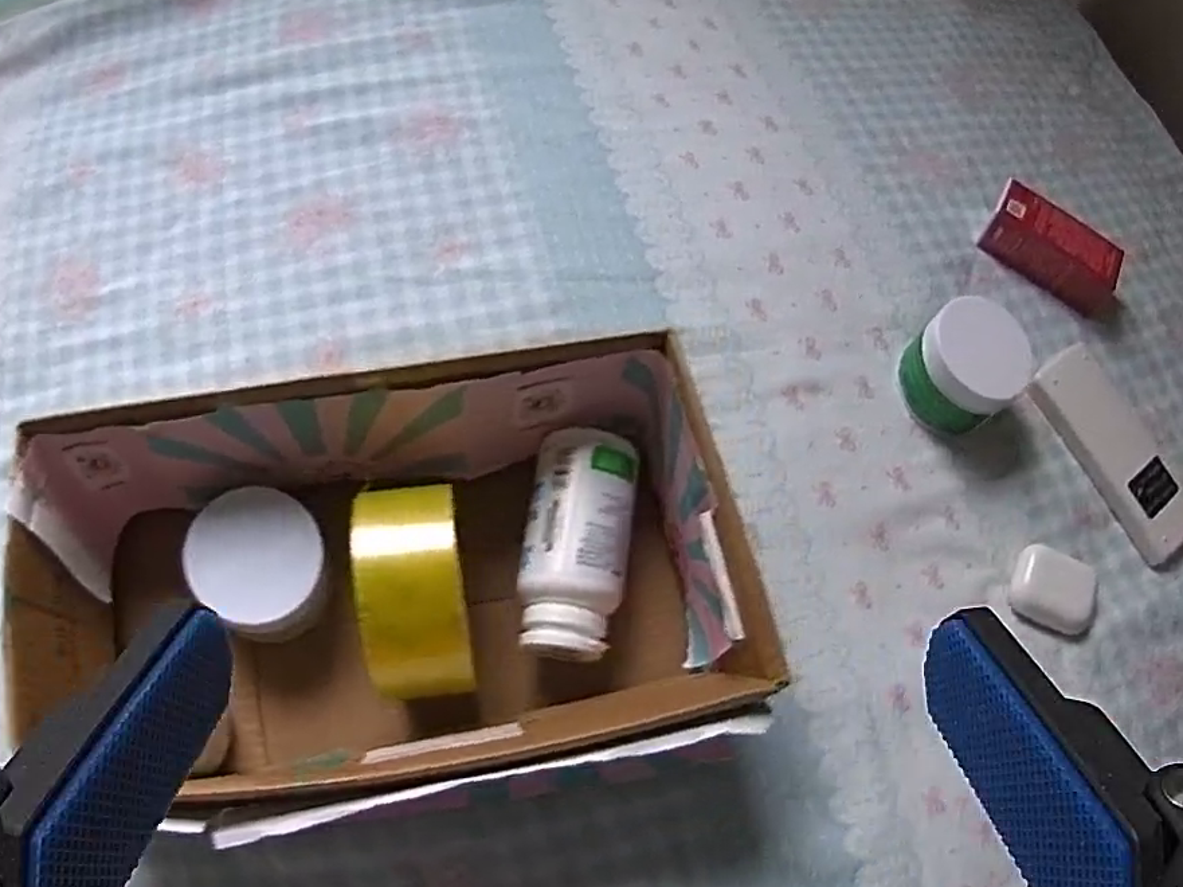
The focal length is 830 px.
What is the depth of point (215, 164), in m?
0.53
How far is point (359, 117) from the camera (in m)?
0.56
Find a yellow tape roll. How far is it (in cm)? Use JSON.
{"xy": [408, 609], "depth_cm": 31.9}
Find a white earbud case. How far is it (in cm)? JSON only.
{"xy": [1053, 585], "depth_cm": 41.8}
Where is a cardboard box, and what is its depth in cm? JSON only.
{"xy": [724, 542], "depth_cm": 34.0}
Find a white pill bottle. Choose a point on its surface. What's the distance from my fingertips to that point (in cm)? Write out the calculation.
Where the fingertips would meet: pixel (580, 591), depth ≈ 13.1 cm
White pill bottle: pixel (576, 535), depth ≈ 38.0 cm
Ahead = object depth - fingertip depth = 38.0 - 13.1 = 24.9 cm
Right of the fingertips ≈ -0.2 cm
Down from the fingertips ≈ 3.9 cm
Distance = √(ahead² + right² + down²) = √(24.9² + (-0.2)² + 3.9²) = 25.2 cm
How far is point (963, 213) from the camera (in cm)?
56.5
